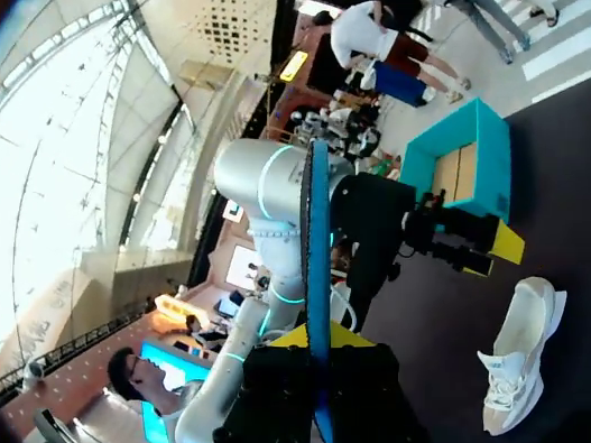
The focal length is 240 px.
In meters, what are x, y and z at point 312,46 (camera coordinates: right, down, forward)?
(0.323, -5.156, 5.548)

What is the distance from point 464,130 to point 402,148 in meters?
2.76

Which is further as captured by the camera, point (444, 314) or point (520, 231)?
point (444, 314)

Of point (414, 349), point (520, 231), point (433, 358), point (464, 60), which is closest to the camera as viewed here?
point (520, 231)

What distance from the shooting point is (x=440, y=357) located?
43.2 centimetres

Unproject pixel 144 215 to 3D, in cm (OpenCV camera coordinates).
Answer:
(-394.0, -20.2, 522.3)

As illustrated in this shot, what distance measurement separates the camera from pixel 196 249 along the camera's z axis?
7247 mm

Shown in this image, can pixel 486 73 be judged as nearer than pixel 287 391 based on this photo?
No

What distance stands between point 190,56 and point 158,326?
681.4cm

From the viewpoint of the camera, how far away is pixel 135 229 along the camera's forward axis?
16.354 ft

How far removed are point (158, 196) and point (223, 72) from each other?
3.93 meters

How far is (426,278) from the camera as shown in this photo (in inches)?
24.38

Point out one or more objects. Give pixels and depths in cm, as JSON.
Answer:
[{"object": "insole", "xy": [316, 252], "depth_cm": 8.5}]

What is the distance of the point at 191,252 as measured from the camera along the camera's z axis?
282.53 inches

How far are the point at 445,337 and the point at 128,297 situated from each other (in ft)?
21.27

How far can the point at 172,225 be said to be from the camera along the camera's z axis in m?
6.38

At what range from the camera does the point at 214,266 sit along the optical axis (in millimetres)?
7329

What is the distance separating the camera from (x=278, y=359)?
0.252 feet
